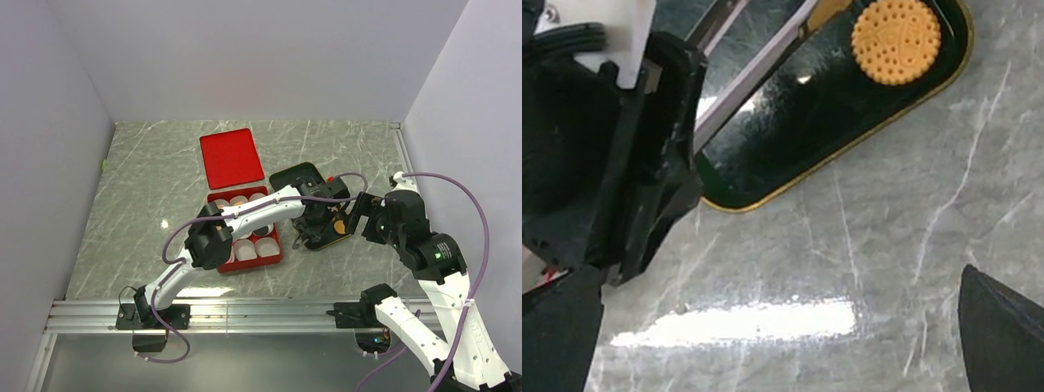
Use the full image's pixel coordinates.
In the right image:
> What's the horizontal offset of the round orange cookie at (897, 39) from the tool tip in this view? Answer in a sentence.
To line the gripper up with the round orange cookie at (897, 39), it needs to move 5.8 cm right.
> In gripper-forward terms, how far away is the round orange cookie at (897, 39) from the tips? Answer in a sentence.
Looking down the gripper's axis, the fingertips are behind the round orange cookie at (897, 39) by 20.6 cm.
